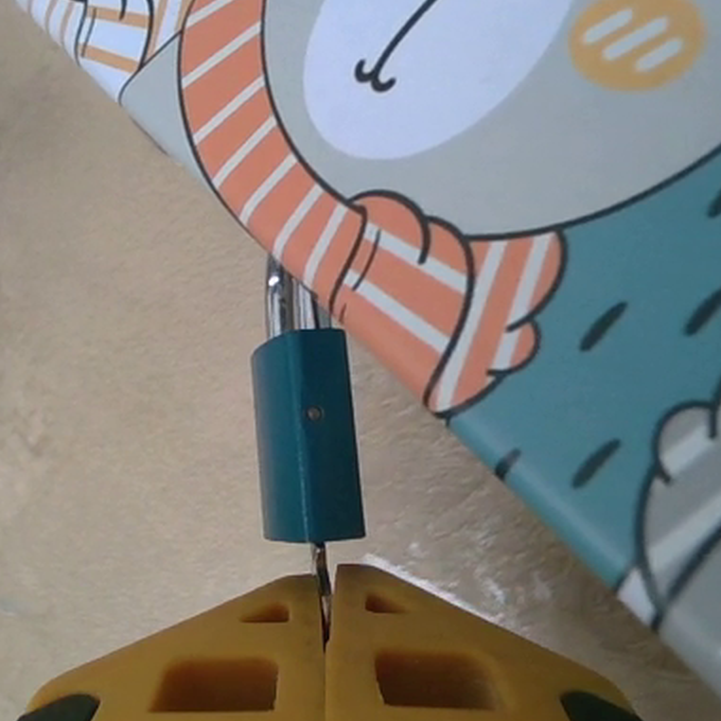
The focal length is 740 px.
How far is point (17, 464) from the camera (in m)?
0.192
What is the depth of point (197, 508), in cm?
15.5
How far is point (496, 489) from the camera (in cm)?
11.9
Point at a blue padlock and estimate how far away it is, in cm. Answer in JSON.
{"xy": [307, 439], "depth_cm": 8.6}
